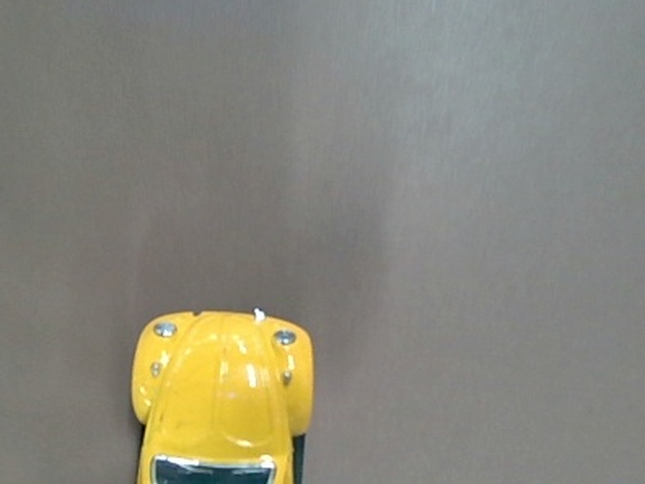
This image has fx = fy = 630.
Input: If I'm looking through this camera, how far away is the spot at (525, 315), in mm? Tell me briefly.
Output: About 194 mm from the camera.
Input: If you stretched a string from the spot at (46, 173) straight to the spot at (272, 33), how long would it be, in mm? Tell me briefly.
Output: Somewhere around 80 mm.
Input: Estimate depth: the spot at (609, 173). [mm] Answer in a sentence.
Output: The camera is 197 mm from the spot at (609, 173).
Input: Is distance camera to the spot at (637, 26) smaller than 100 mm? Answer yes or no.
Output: no
